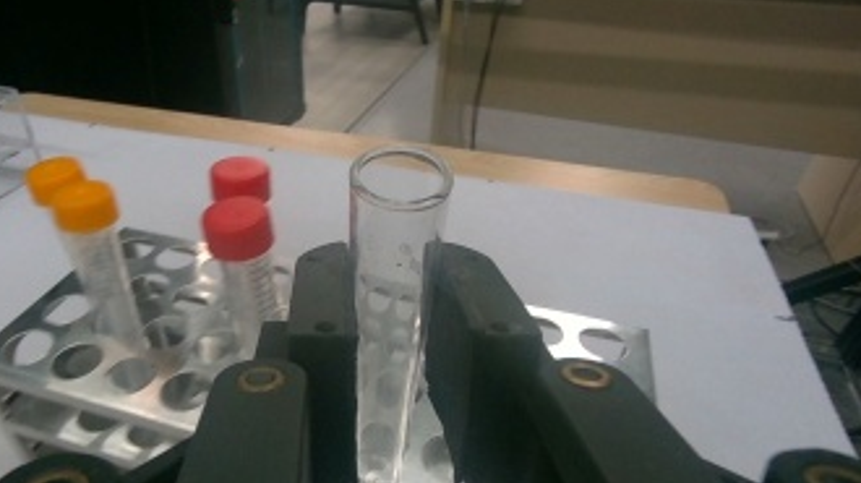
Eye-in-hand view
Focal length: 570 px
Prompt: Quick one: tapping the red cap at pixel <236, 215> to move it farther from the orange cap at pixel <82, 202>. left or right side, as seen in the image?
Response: left

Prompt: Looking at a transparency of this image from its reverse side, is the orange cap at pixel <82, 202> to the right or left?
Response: right

